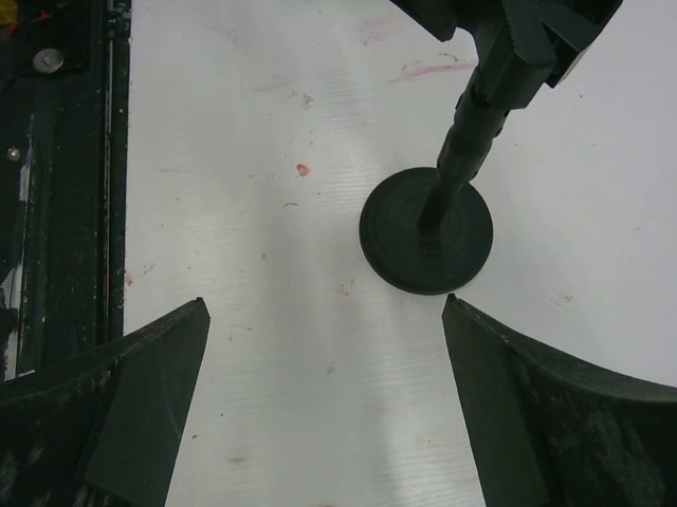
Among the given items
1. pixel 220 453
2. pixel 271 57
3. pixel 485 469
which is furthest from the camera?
pixel 271 57

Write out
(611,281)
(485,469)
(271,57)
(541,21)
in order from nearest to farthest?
(485,469) < (541,21) < (611,281) < (271,57)

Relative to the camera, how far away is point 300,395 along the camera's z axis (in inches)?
12.38

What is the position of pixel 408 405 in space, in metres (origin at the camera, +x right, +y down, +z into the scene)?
(0.051, 0.112, 0.311)

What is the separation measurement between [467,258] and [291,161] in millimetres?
174

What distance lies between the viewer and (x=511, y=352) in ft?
0.307

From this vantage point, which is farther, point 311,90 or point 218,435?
point 311,90

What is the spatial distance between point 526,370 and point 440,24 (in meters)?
0.134

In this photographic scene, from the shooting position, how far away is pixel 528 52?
0.132 metres

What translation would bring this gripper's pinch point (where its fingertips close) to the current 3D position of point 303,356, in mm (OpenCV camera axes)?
(-24, 59, 174)

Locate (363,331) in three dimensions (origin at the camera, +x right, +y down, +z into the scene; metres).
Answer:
(0.017, 0.059, 0.328)

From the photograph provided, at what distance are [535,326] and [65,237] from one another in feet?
1.314

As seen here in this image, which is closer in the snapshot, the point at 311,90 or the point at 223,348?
the point at 223,348

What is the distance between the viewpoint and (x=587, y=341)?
12.72 inches

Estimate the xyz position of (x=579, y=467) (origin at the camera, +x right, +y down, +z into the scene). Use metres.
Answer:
(0.038, 0.034, 0.066)

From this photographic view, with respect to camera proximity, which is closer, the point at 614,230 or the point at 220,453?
the point at 220,453

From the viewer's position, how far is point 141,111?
1.285 ft

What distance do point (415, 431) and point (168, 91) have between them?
375mm

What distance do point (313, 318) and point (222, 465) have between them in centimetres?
12.6

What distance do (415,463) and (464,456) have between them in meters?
0.037

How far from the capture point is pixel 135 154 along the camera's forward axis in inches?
14.88

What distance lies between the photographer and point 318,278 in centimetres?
34.1

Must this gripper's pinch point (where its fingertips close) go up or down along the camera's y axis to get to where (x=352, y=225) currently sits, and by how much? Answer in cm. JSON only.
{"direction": "up", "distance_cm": 4.5}

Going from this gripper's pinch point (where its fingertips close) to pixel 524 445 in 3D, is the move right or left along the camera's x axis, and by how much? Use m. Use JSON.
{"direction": "right", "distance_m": 0.044}

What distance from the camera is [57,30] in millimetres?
413

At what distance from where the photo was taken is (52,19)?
0.417 m

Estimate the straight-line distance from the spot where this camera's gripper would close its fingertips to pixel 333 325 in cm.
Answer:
18.4
